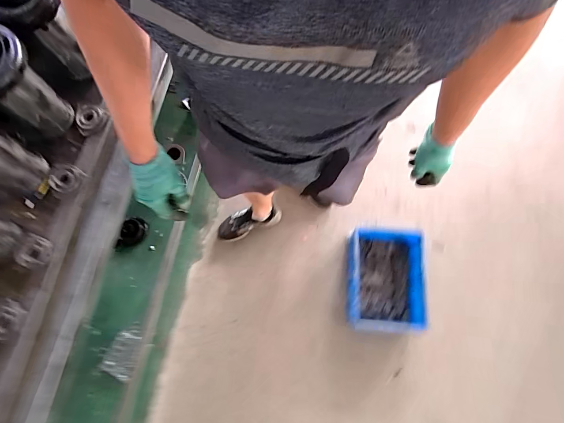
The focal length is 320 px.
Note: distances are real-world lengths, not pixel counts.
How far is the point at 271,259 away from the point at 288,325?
0.933ft

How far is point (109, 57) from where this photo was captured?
43.7cm

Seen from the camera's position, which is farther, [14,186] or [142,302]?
[142,302]

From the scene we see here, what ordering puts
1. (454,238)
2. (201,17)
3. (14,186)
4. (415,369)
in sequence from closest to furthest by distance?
(201,17)
(14,186)
(415,369)
(454,238)

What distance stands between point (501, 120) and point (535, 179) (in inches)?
12.69

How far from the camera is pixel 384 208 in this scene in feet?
4.796

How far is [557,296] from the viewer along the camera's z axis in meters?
1.445

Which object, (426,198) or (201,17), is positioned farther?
(426,198)

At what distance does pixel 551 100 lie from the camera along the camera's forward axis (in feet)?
5.218

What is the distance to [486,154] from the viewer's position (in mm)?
1492

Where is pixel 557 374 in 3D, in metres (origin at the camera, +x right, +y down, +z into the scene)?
(1.202, 0.712, 1.377)

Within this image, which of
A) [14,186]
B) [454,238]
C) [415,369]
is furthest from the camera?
[454,238]

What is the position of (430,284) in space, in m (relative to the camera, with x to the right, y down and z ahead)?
(0.636, 0.312, 1.354)

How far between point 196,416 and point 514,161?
6.000 ft

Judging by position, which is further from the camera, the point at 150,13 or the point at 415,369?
the point at 415,369

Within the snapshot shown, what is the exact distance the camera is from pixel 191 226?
4.580 feet

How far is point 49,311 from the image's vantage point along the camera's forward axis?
0.573 metres

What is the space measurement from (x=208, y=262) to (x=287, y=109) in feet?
3.621

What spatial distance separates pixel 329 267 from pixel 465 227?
2.166ft

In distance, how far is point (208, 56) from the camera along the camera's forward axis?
0.892ft

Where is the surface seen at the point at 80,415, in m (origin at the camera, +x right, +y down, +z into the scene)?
(-0.782, 0.794, 1.227)

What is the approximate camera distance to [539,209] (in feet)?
4.899

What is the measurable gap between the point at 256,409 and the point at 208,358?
0.286 meters
